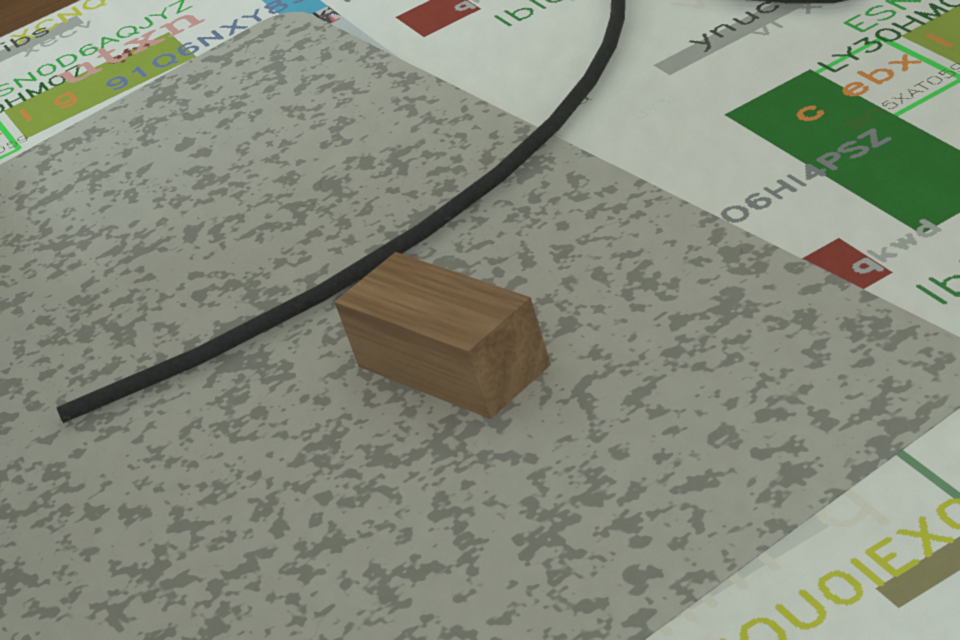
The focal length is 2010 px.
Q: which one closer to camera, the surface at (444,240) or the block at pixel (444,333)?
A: block at pixel (444,333)
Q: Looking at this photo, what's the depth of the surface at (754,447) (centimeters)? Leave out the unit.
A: 49.5
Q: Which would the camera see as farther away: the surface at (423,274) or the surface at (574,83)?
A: surface at (574,83)
